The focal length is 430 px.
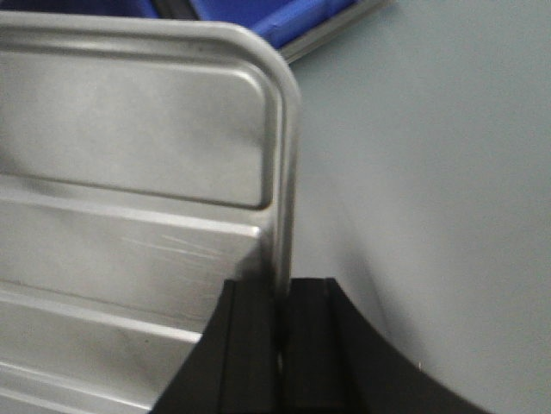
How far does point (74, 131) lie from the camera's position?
0.107m

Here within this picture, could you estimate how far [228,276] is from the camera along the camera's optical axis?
4.60 inches

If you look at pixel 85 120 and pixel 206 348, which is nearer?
pixel 206 348

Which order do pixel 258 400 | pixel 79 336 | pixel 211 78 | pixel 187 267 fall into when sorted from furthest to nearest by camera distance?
pixel 79 336, pixel 187 267, pixel 211 78, pixel 258 400

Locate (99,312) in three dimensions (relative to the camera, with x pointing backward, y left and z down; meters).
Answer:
(-0.138, 0.056, 0.039)

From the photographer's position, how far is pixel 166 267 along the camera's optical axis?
12.0 cm

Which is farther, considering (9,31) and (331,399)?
(9,31)

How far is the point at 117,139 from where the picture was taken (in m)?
0.105

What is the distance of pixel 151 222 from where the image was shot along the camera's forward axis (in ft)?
0.381

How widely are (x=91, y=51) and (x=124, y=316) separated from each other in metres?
0.083

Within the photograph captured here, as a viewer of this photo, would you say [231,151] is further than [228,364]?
Yes

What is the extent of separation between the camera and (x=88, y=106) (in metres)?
0.103

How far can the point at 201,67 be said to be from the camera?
0.302 ft

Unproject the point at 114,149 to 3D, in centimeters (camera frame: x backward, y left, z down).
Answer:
(-10.7, 4.0, -1.1)

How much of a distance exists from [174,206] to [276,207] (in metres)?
0.029

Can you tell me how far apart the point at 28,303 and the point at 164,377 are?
2.14 inches

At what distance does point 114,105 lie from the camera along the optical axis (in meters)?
0.100

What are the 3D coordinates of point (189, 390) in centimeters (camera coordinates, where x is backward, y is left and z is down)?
(-6.8, 1.3, 3.2)

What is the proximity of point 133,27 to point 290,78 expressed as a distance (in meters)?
0.034

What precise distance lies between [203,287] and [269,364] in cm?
5.0

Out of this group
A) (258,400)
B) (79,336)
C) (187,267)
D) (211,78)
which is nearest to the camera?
(258,400)

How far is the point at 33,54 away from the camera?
99mm
